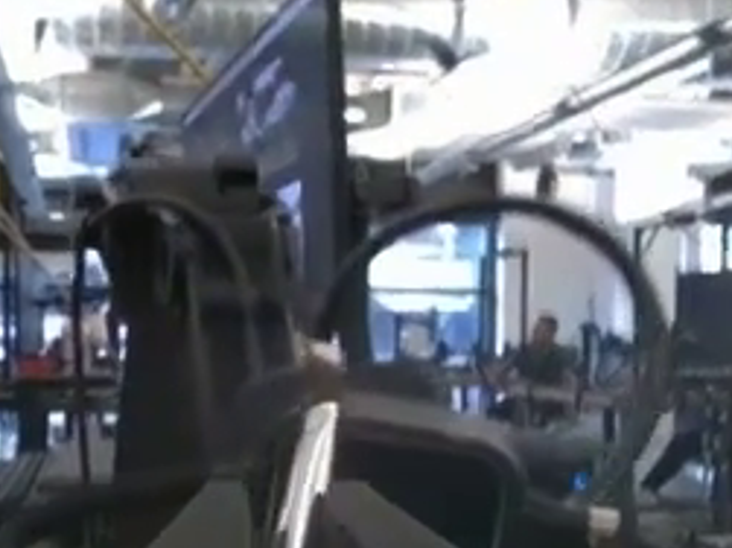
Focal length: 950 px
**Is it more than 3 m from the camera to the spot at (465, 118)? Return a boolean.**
true

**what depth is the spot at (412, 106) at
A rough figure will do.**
around 4.8 m

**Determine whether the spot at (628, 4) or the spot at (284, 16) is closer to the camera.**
the spot at (284, 16)

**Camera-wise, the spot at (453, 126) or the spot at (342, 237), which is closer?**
the spot at (342, 237)

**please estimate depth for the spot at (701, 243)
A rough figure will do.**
around 5.1 m

